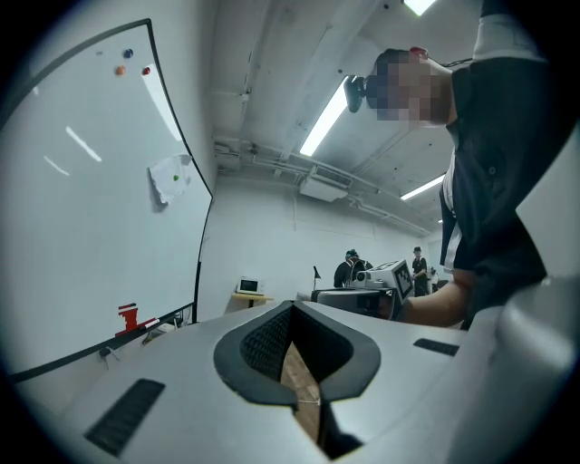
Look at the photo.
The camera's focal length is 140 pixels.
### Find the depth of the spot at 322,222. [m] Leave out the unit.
3.12

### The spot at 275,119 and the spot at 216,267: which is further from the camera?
spot at 216,267

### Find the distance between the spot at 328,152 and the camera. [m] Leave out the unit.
2.37

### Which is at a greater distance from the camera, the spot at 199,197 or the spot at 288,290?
spot at 288,290

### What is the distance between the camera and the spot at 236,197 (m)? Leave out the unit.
2.56

